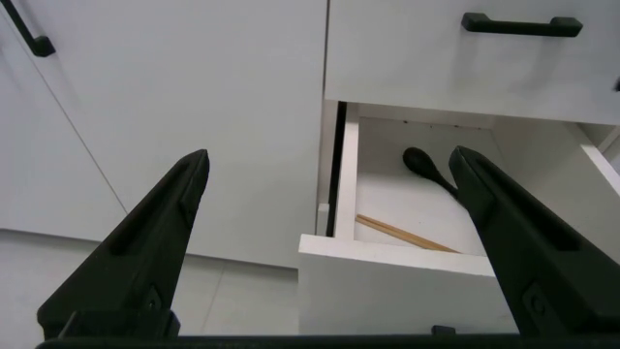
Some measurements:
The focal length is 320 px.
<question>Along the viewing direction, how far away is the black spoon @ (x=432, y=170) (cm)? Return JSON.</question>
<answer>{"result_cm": 55.6}</answer>
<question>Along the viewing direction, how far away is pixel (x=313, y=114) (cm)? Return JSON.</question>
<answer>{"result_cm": 42.3}</answer>
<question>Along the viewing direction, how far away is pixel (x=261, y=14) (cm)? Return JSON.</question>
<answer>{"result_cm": 34.3}</answer>
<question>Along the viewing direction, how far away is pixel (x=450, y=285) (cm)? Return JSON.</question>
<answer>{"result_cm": 26.4}</answer>
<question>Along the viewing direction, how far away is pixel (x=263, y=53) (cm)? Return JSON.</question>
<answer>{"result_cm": 37.3}</answer>
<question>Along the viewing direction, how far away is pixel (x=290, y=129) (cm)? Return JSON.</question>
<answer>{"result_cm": 44.3}</answer>
